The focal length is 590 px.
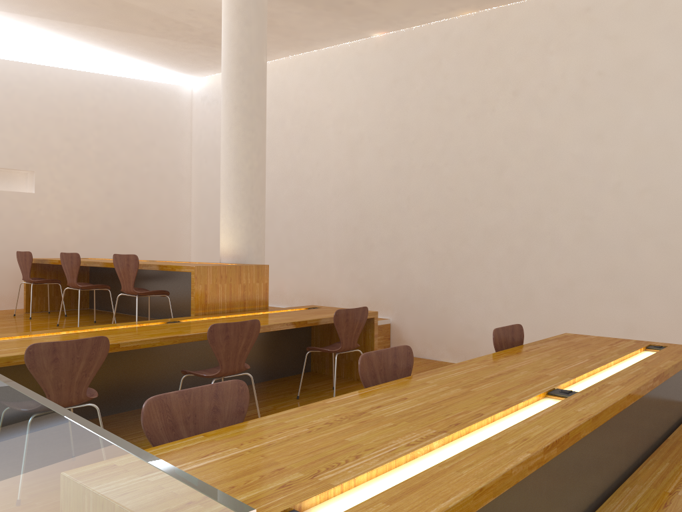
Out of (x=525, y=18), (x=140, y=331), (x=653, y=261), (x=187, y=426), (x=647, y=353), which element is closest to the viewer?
(x=187, y=426)

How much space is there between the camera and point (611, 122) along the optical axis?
494cm

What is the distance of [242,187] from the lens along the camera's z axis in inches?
215

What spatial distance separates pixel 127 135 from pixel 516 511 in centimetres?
766

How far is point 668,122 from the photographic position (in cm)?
466

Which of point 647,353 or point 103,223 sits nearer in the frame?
point 647,353

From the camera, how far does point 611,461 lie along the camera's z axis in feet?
6.78

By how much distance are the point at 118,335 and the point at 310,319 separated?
4.58 ft

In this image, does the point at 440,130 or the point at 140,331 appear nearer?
the point at 140,331

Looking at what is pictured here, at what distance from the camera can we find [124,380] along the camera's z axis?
4016 millimetres

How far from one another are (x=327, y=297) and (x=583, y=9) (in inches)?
156

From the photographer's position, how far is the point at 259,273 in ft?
16.4

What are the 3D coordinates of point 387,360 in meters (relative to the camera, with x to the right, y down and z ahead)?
(0.20, 0.45, 2.56)

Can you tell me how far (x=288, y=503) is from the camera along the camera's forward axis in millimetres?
1207

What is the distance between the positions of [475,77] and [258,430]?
489cm

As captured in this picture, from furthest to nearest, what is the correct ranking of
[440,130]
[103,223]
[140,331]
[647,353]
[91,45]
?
[103,223]
[91,45]
[440,130]
[140,331]
[647,353]

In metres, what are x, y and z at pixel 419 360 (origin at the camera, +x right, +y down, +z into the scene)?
(0.80, 1.06, 6.03)

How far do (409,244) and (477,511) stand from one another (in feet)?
16.4

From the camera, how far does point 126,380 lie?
158 inches

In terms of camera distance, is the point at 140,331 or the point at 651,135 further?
the point at 651,135

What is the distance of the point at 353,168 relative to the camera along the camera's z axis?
6757 millimetres

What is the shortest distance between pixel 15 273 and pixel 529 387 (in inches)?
257

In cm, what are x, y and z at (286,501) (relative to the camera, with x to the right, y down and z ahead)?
(-11, 50, 122)
